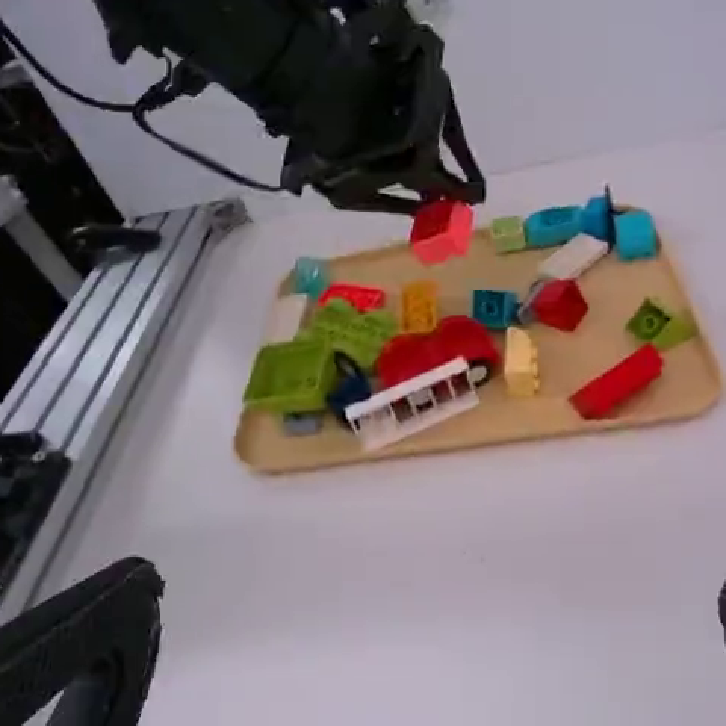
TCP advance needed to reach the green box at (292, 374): 38.3cm
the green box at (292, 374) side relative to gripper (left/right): Left
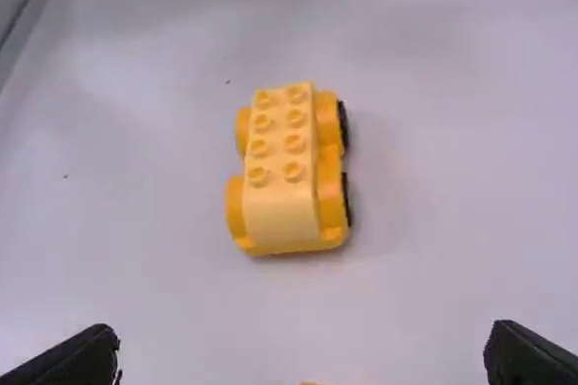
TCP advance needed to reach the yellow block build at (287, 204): 8.1cm
